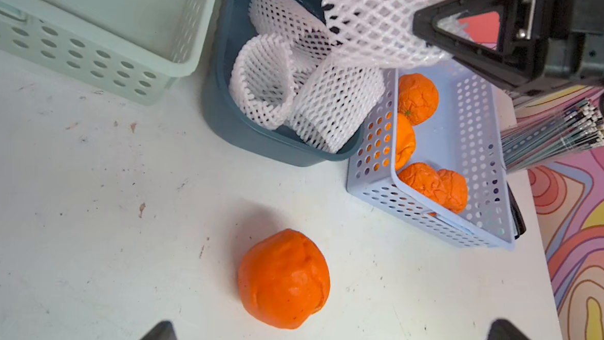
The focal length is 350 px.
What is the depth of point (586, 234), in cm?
72.7
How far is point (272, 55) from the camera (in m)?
0.269
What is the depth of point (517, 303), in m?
0.589
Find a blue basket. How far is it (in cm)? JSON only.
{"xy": [458, 141], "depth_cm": 61.3}
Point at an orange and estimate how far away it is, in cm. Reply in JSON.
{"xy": [284, 273], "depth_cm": 26.2}
